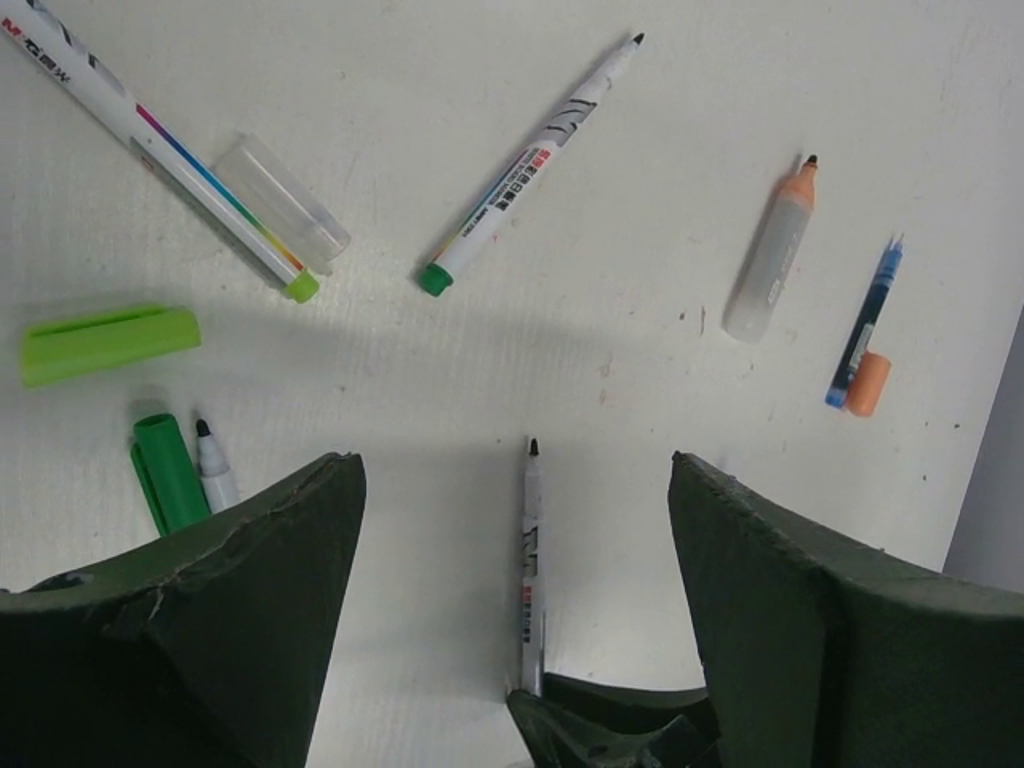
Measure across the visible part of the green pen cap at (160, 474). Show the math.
True size ≈ 1.5 cm
Edges: (140, 483), (192, 463)
Size in the image = √((192 − 140)² + (483 − 463)²) = 56 px
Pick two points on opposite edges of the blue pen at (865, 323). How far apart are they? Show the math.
True size ≈ 11.9 cm
Edges: (833, 405), (899, 238)
Size in the image = √((899 − 833)² + (405 − 238)²) = 180 px
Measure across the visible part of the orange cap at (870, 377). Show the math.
True size ≈ 4.1 cm
Edges: (857, 414), (879, 356)
Size in the image = √((879 − 857)² + (414 − 356)²) = 62 px
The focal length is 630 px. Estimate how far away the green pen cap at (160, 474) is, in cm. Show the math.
Depth = focal length × true size / size in the image = 630 × 1.5 / 56 = 16.9 cm
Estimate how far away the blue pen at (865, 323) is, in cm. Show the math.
Depth = focal length × true size / size in the image = 630 × 11.9 / 180 = 41.6 cm
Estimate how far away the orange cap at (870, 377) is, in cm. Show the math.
Depth = focal length × true size / size in the image = 630 × 4.1 / 62 = 41.7 cm
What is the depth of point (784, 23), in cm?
30.0
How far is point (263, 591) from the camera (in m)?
0.09
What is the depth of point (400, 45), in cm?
19.6
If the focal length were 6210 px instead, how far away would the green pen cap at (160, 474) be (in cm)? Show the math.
Depth = focal length × true size / size in the image = 6210 × 1.5 / 56 = 166.3 cm
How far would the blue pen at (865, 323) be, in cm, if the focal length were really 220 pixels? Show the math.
Depth = focal length × true size / size in the image = 220 × 11.9 / 180 = 14.5 cm
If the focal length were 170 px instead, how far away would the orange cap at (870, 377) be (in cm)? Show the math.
Depth = focal length × true size / size in the image = 170 × 4.1 / 62 = 11.2 cm
